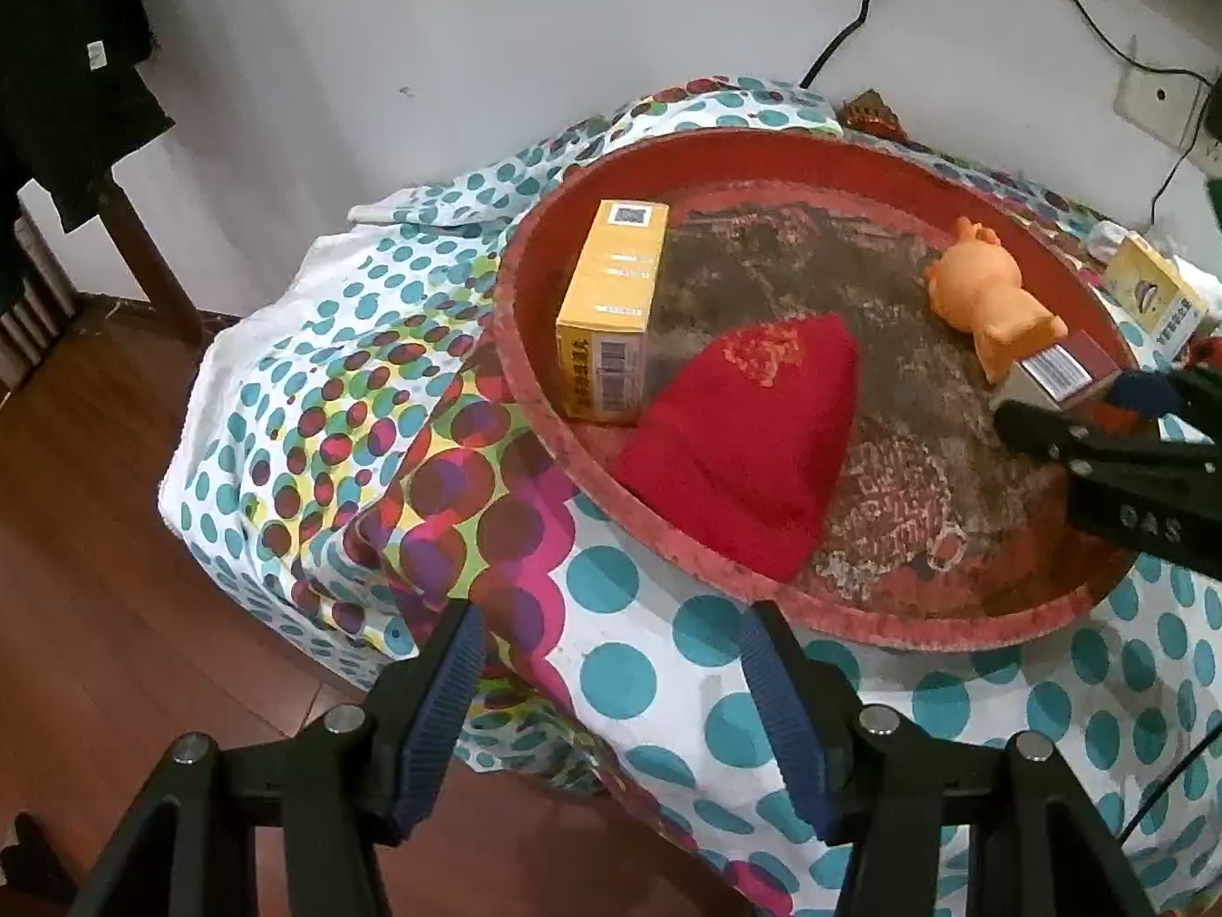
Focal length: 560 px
<question>Does moving the orange toy duck to the image centre require increasing its x-coordinate?
[A] no
[B] yes</question>
<answer>A</answer>
<question>If the image were mirrored left to right before planning, on which side, right or left, would the round red tray at pixel column 949, row 544 appear?
[A] left
[B] right</question>
<answer>A</answer>
